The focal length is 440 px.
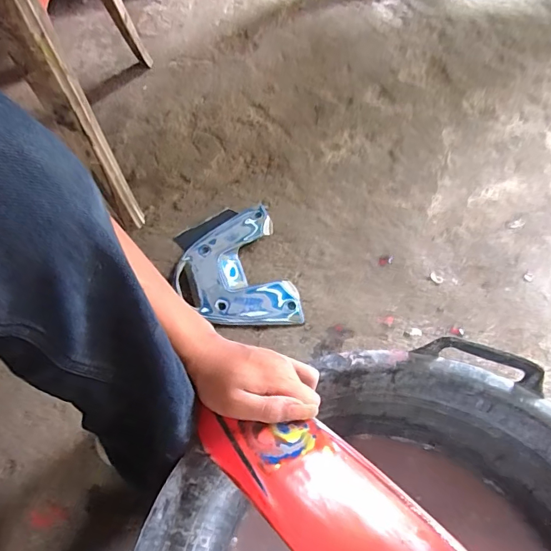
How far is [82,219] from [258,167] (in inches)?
24.41

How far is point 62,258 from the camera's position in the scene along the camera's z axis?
8.43 inches

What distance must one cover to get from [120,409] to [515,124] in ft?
2.964

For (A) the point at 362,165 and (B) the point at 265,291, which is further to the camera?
(A) the point at 362,165

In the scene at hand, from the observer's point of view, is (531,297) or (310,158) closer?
(531,297)

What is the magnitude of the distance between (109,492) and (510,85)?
104.8 cm

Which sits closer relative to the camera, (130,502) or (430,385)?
(430,385)

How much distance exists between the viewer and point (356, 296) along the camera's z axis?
686 mm

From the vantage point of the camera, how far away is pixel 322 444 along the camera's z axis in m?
0.356

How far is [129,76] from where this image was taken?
97.4 centimetres

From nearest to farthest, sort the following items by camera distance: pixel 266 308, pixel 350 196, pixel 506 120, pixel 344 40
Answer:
pixel 266 308 → pixel 350 196 → pixel 506 120 → pixel 344 40

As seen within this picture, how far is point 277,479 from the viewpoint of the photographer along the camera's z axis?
342mm

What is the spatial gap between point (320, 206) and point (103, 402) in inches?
20.13

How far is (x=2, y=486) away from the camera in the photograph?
558 millimetres

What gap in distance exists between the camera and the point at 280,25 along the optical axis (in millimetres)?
1067

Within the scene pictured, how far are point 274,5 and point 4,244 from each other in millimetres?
1124

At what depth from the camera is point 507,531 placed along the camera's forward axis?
1.571 feet

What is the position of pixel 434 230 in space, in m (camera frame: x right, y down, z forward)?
(0.268, -0.075, 0.752)

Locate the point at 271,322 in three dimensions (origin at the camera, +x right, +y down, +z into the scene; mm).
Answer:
(-6, 71, 663)

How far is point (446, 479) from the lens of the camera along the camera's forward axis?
19.93 inches

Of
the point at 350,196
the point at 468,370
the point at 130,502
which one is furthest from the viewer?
the point at 350,196

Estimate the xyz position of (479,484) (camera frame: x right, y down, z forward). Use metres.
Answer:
(0.235, 0.241, 0.504)

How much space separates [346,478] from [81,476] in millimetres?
395
